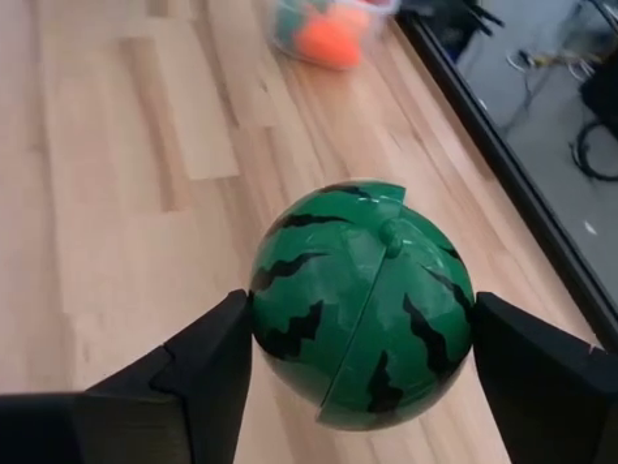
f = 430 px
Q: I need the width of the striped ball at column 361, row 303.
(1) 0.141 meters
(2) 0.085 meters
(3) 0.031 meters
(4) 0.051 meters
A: 4
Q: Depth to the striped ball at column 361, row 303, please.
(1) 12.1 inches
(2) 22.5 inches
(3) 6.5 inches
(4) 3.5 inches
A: 4
